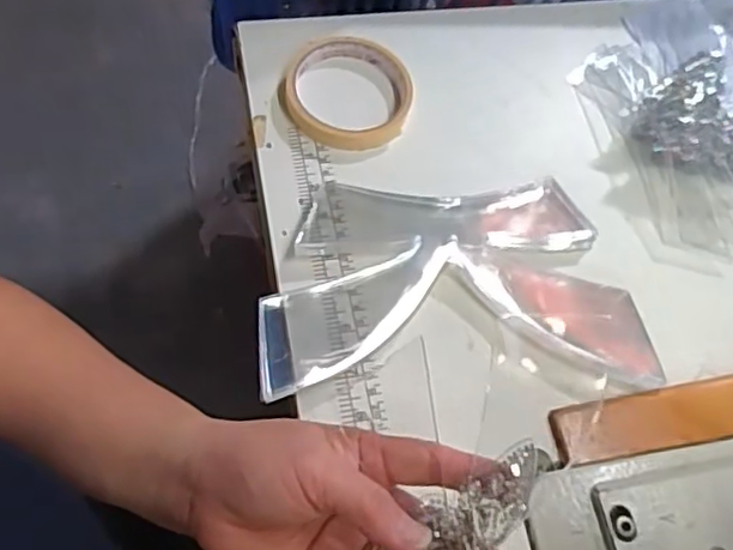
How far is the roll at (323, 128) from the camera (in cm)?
51.1
